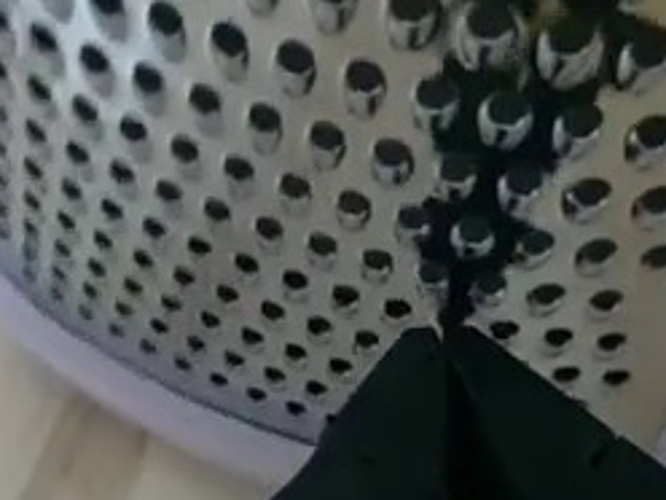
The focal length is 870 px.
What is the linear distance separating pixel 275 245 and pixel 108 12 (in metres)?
0.039

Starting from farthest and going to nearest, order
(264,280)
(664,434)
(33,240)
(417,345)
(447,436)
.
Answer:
(664,434) > (33,240) > (264,280) > (417,345) > (447,436)

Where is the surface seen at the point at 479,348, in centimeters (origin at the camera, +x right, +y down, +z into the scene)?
(1.6, 1.1, 9.8)

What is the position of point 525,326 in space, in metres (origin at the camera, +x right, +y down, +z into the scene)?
(0.027, 0.011, 0.121)

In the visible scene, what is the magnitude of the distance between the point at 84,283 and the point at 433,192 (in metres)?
0.076

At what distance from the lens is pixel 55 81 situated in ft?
0.388

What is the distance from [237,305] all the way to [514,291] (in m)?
0.046

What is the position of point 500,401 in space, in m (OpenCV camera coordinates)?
(0.016, 0.014, 0.083)

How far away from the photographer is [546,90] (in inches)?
3.59

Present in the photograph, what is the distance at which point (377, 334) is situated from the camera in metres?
0.130

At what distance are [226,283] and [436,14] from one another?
62 millimetres

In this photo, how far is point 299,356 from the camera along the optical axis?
0.145 meters

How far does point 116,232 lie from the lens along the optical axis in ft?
0.455

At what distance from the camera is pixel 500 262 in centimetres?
11.2

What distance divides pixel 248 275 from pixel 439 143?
4.4 cm

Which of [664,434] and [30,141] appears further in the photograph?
[664,434]

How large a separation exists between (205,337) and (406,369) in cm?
6.6

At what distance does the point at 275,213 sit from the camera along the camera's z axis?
120 mm

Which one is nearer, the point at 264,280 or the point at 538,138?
the point at 538,138

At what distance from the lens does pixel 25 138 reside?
13.2 centimetres

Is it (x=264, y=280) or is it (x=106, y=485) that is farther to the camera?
(x=106, y=485)

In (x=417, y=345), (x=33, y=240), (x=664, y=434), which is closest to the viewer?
(x=417, y=345)

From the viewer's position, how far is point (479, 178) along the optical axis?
4.05 inches
